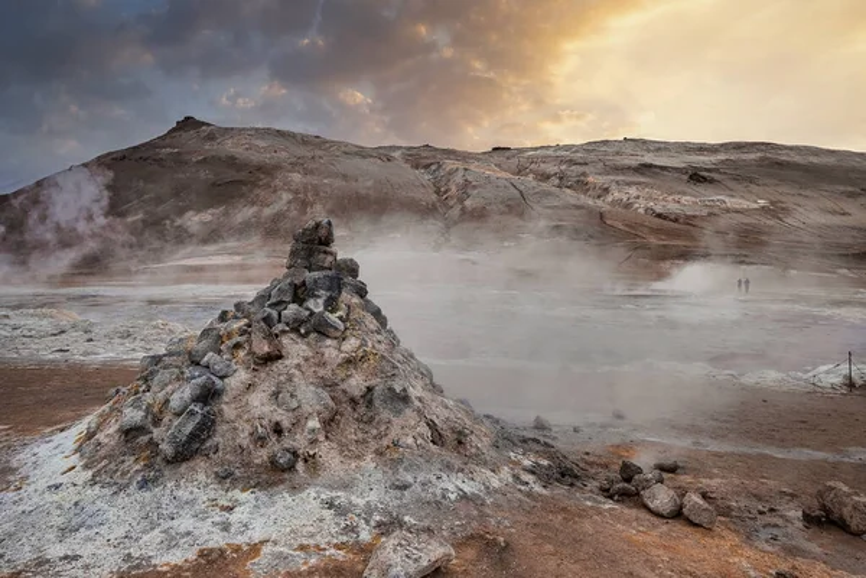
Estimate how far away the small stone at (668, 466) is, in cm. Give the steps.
Endpoints: (652, 467), (680, 466)
Physical span ≈ 30.5 cm
Apparent span = sqrt((680 - 652)^2 + (467 - 466)^2) = 28 px
Focal length ≈ 560 px
Distance = focal length * physical span / apparent span = 560 * 30.5 / 28 = 610.0 cm
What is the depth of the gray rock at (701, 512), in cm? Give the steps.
Endpoints: (683, 497), (714, 526)
Physical span ≈ 36.0 cm
Apparent span = sqrt((714 - 683)^2 + (526 - 497)^2) = 42 px
Distance = focal length * physical span / apparent span = 560 * 36.0 / 42 = 480.0 cm
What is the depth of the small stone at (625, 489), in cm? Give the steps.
Endpoints: (608, 493), (638, 491)
Physical span ≈ 28.5 cm
Apparent span = sqrt((638 - 608)^2 + (493 - 491)^2) = 30 px
Distance = focal length * physical span / apparent span = 560 * 28.5 / 30 = 532.0 cm
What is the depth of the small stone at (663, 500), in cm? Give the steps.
Endpoints: (640, 500), (681, 500)
Physical span ≈ 35.3 cm
Apparent span = 681 - 640 = 41 px
Distance = focal length * physical span / apparent span = 560 * 35.3 / 41 = 482.1 cm
